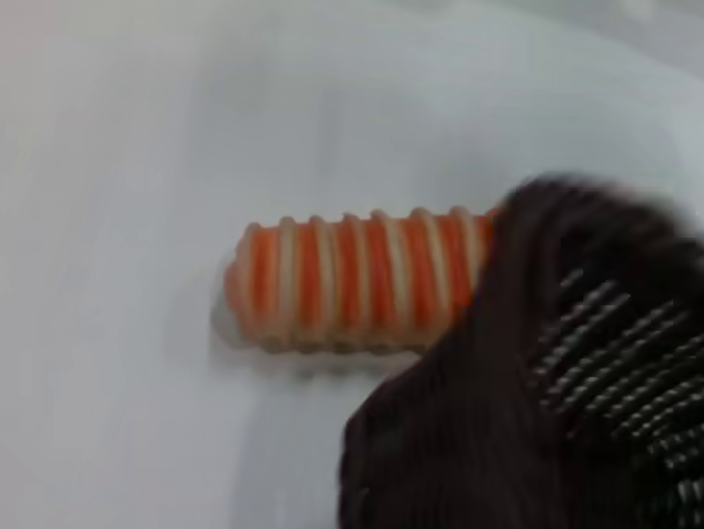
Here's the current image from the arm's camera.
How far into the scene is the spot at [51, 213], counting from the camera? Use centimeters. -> The depth is 37.0cm.
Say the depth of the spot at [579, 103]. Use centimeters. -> Its depth is about 44.7cm.
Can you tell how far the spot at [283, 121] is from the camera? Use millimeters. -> About 415mm from the camera.
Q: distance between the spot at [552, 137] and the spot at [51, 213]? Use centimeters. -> It's about 24.1cm.
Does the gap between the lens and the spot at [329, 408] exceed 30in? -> no
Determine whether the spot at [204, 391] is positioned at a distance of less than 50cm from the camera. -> yes
